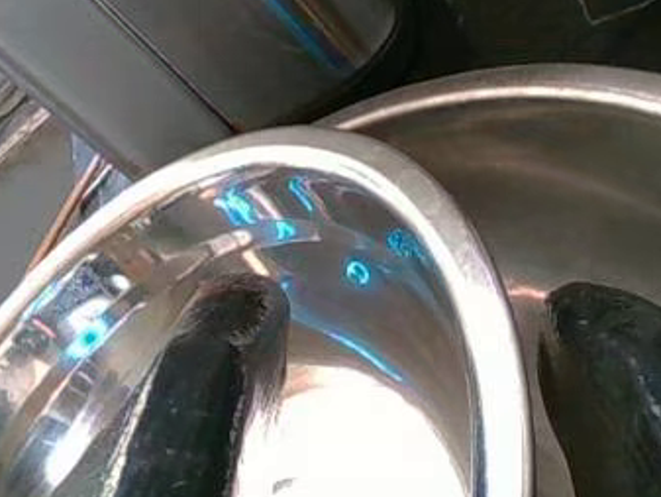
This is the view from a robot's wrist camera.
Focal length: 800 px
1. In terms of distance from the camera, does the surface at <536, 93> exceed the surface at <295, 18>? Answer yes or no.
No
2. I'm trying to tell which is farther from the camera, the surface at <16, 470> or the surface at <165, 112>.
The surface at <165, 112>
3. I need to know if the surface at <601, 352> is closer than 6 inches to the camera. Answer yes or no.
Yes
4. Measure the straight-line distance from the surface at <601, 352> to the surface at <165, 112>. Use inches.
6.9 inches
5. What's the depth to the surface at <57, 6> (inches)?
8.1 inches
